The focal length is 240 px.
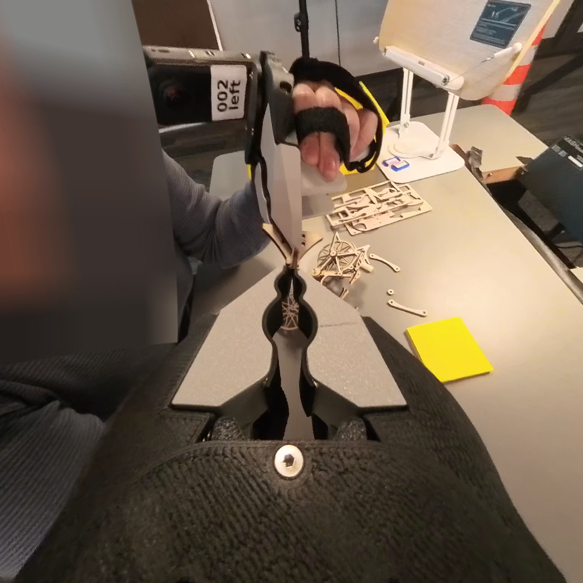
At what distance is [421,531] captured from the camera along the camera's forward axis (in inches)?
1.62

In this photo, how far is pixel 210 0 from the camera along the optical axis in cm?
190.6

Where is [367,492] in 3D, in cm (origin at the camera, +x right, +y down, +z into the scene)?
(1.4, 3.8, 4.6)

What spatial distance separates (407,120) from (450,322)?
0.522 meters

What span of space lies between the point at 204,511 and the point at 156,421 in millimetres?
26

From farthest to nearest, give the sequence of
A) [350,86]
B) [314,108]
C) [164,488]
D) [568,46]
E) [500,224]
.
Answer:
[568,46], [500,224], [350,86], [314,108], [164,488]

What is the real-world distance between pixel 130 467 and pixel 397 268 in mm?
423

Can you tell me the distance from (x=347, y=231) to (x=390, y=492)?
18.23 inches

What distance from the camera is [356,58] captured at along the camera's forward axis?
7.370ft

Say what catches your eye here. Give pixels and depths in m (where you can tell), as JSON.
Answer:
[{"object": "partly built wooden model", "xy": [340, 265]}, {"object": "grey table", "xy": [473, 252], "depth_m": 0.410}, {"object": "white stand", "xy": [422, 126], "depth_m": 0.621}]

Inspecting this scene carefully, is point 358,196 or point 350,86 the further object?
point 358,196

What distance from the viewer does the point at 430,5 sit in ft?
1.360

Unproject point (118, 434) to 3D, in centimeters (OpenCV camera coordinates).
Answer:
(-4.1, 3.4, 5.8)

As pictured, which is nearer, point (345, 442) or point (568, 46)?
point (345, 442)

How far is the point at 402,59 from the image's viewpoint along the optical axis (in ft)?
1.532

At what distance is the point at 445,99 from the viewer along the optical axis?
6.442ft

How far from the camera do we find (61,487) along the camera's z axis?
178mm

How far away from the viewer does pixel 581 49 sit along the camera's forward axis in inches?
47.61
